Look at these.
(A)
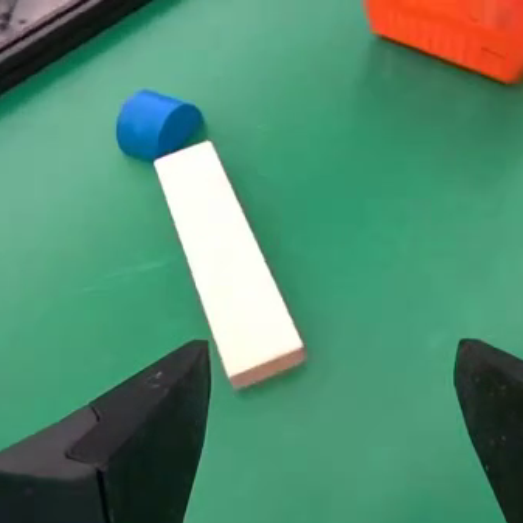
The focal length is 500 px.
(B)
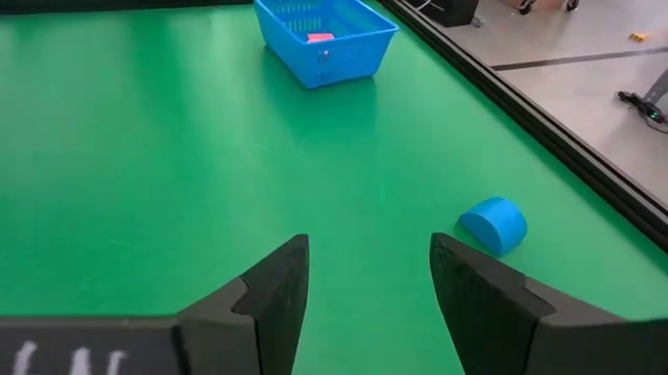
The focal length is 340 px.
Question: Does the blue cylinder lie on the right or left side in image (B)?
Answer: Right

